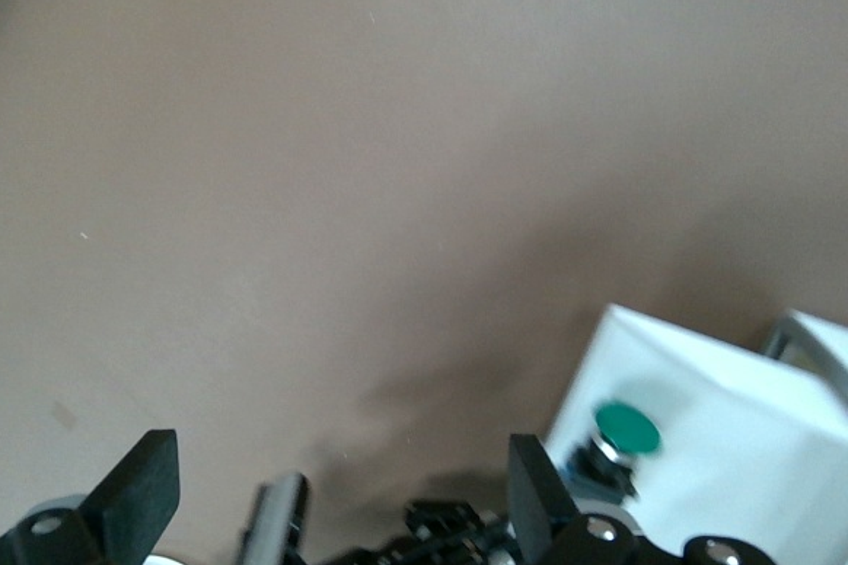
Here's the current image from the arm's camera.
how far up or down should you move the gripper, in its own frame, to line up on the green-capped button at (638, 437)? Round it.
Down: 7 cm
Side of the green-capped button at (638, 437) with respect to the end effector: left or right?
Right
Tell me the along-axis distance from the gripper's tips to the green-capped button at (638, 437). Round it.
16 cm
